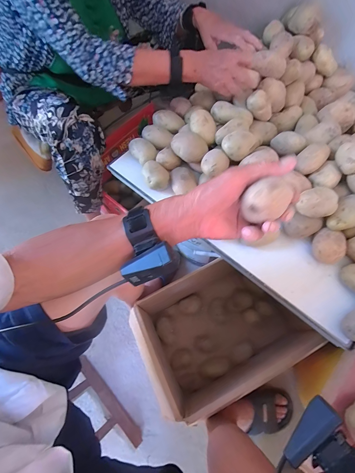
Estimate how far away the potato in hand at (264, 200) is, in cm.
27.7
